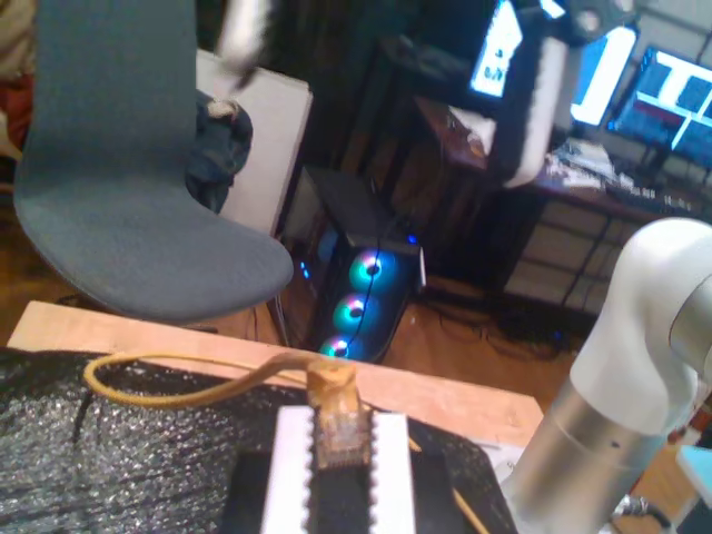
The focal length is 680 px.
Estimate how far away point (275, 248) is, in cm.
150.7
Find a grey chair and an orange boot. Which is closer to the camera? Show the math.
Grey chair: at (132, 201), depth ~ 145.8 cm
Orange boot: at (330, 385), depth ~ 13.5 cm
Comparison: 13.5 < 145.8
Closer: orange boot
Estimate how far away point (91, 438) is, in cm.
48.3
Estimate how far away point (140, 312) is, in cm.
117.4
